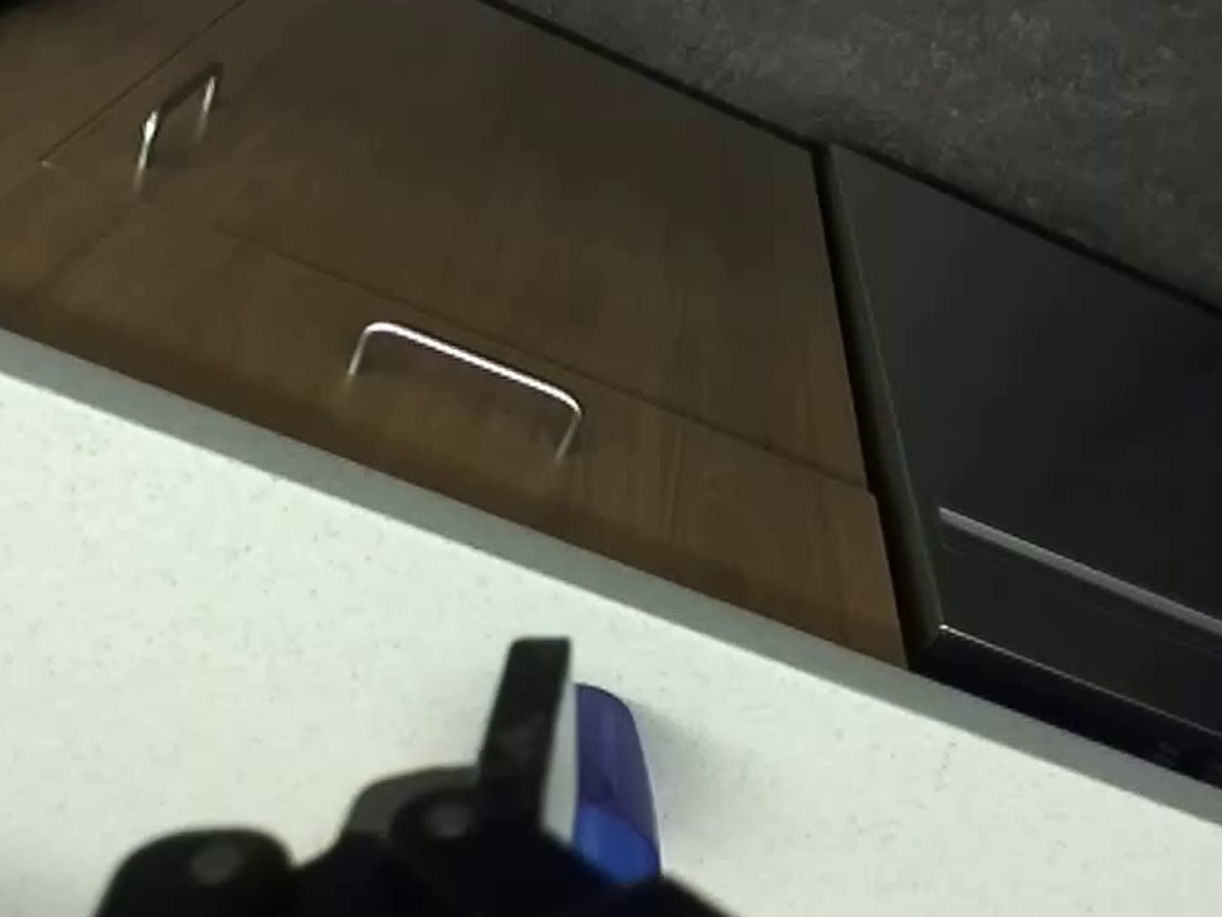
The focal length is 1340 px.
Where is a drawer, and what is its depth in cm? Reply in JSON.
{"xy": [432, 152], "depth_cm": 84.1}
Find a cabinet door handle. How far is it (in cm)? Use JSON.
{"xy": [547, 390], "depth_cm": 61.2}
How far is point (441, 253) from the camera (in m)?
0.734
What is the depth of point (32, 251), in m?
0.584
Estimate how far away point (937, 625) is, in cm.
60.0
